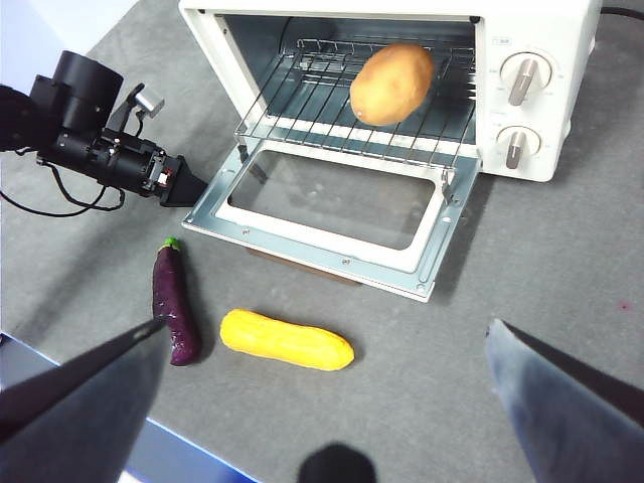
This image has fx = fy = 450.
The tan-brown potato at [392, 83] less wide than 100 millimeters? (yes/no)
Yes.

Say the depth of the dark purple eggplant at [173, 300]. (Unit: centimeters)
46.8 centimeters.

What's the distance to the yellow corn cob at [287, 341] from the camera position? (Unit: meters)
0.413 meters.

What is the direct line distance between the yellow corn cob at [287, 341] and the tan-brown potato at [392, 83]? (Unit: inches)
9.9 inches.

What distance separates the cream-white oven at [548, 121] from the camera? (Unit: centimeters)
37.7 centimeters.

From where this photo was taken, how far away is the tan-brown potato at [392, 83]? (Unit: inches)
16.1 inches.

